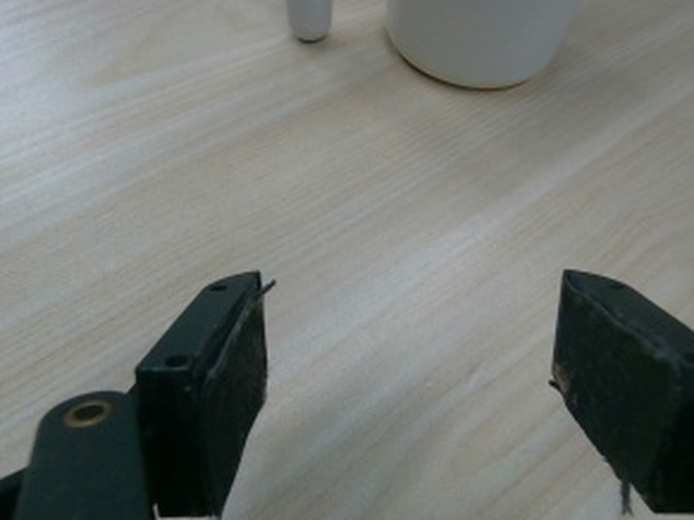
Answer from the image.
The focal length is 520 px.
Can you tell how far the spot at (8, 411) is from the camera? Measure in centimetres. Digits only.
12.6
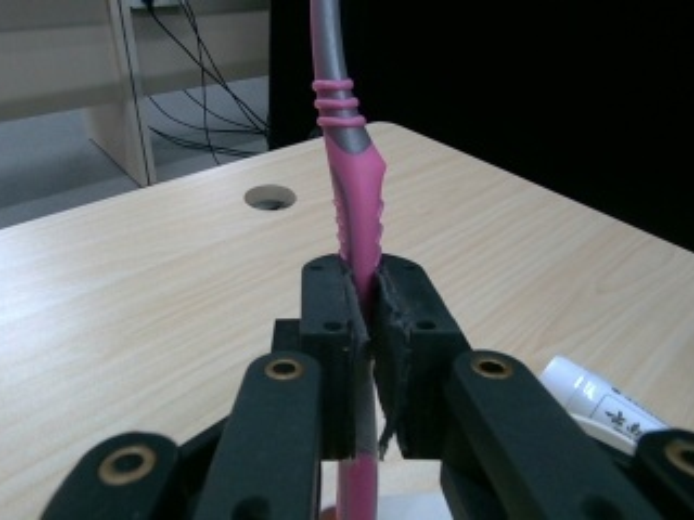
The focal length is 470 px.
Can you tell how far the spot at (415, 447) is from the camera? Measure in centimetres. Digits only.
8.1
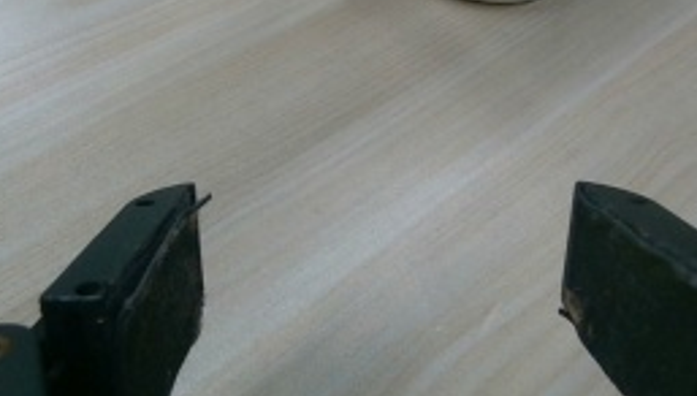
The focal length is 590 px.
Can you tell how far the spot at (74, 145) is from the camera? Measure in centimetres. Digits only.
16.2
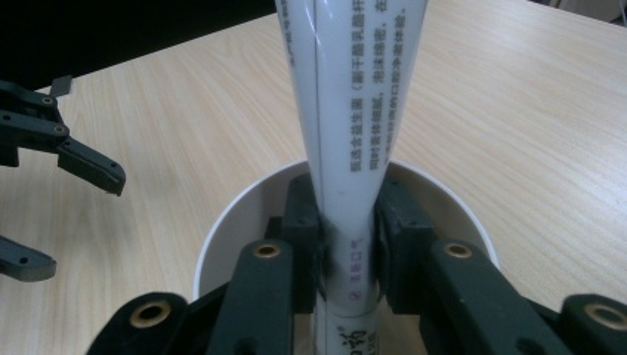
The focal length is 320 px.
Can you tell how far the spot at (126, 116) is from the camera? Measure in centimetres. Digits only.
31.5
